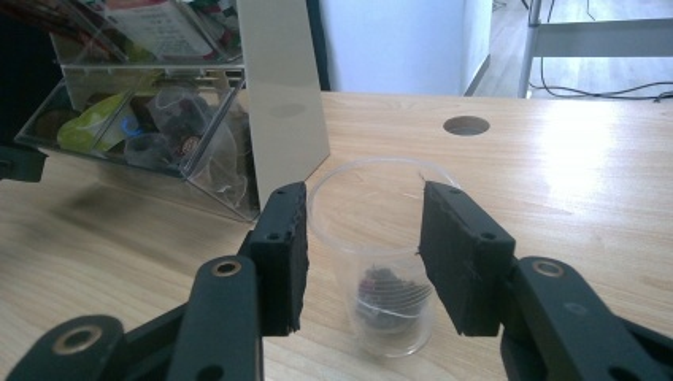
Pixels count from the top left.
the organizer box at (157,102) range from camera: 28 cm
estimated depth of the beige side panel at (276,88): 28 cm
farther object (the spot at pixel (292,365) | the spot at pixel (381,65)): the spot at pixel (381,65)
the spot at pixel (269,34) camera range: 26 cm
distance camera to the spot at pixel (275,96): 28 cm
